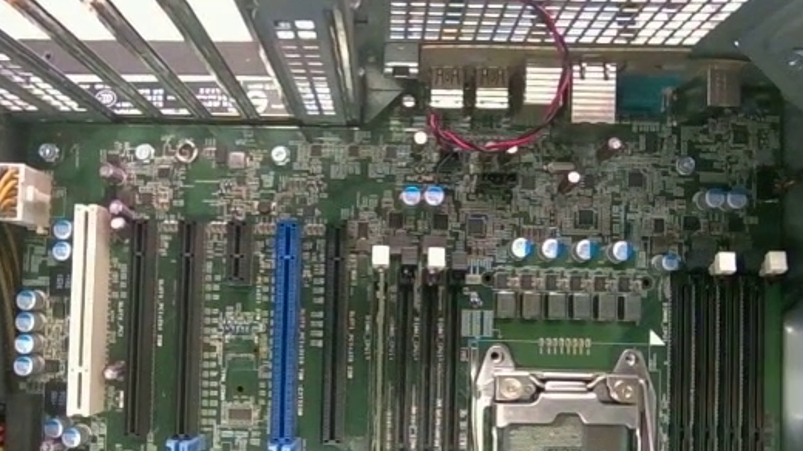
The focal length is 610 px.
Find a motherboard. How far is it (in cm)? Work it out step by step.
Location: (300, 325)
Edges: (25, 386), (776, 348)
Size in the image = √((776 - 25)² + (386 - 348)²) = 752 px
Physical size ≈ 31.7 cm
Depth = focal length × physical size / size in the image = 610 × 31.7 / 752 = 25.7 cm
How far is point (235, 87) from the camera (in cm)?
21.9
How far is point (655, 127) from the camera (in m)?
0.256
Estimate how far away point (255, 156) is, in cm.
25.9
